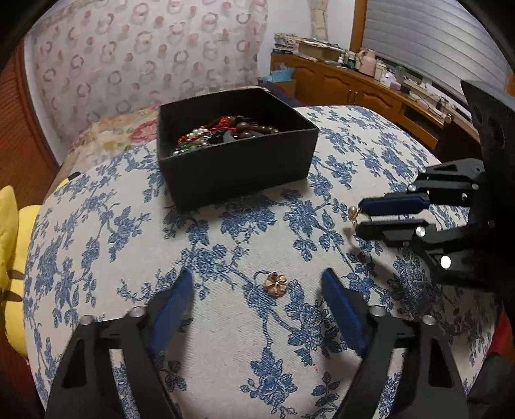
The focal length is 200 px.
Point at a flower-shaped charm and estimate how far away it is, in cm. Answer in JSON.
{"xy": [276, 284], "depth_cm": 12.2}
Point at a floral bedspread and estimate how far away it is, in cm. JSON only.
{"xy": [111, 240], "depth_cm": 14.0}
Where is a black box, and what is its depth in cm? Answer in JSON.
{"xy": [219, 172], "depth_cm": 14.2}
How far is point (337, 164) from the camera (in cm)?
21.1
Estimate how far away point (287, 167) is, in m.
0.17
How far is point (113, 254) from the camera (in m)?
0.13
